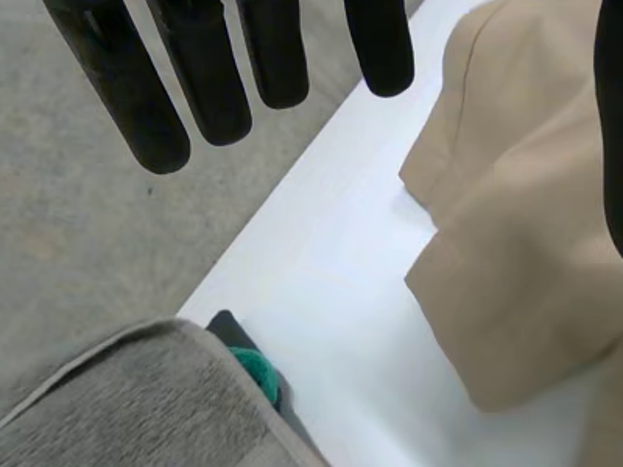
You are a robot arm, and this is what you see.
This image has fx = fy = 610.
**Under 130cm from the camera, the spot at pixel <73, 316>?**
Yes.

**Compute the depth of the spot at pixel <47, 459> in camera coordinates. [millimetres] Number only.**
273

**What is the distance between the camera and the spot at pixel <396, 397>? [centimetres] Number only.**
29.6

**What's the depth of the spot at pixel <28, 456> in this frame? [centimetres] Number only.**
27.4

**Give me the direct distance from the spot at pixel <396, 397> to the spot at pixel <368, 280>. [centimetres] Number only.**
10.4

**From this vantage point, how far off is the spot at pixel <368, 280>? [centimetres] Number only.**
38.6

